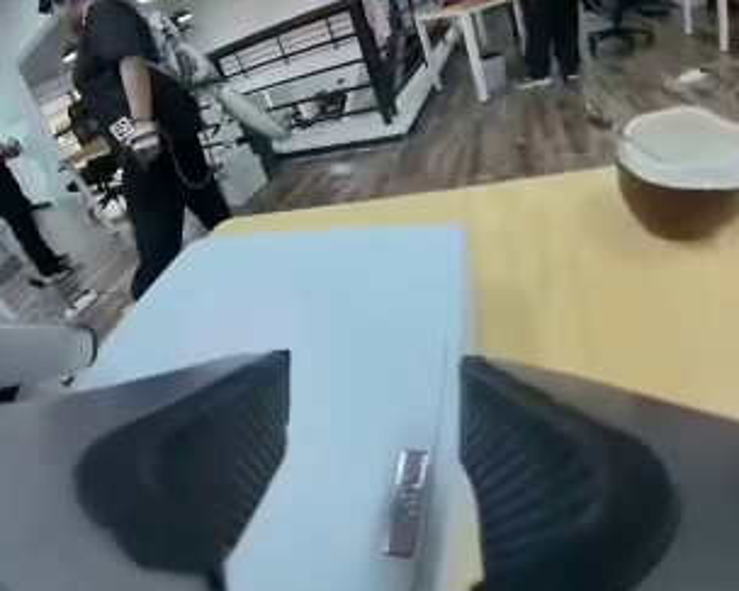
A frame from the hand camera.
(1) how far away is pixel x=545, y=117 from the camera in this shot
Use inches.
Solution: about 77.9 inches
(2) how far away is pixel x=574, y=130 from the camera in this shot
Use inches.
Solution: about 69.8 inches
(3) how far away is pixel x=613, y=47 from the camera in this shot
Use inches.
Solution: about 101.0 inches
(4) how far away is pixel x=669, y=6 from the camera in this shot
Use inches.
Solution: about 124.6 inches
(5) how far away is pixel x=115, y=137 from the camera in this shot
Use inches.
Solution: about 43.3 inches
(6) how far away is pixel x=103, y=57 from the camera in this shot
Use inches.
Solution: about 36.6 inches
